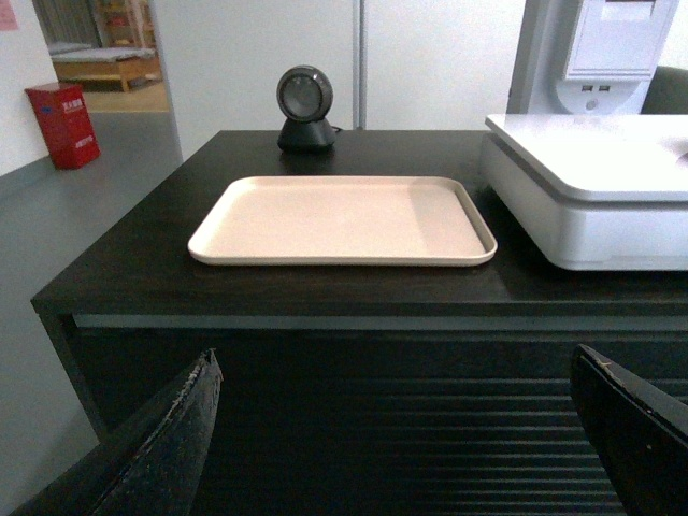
- Please tell me the depth of the checkout at column 355, row 420 as seen from the camera. (in cm) Round it. Number only.
= 42
- What's the camera depth reading for the surface at column 615, row 45? (in cm) Round it. Number only.
= 57
- Kindly provide the distance between the round black barcode scanner at column 306, row 105 and the surface at column 615, row 45. (in cm) Round it. Number only.
= 45
- Do you think the beige tray at column 344, row 220 or the round black barcode scanner at column 306, row 105 is closer to the camera?
= beige tray
- dist the beige tray at column 344, row 220 to the checkout at column 355, row 420? (in cm) Round it. Number only.
= 22
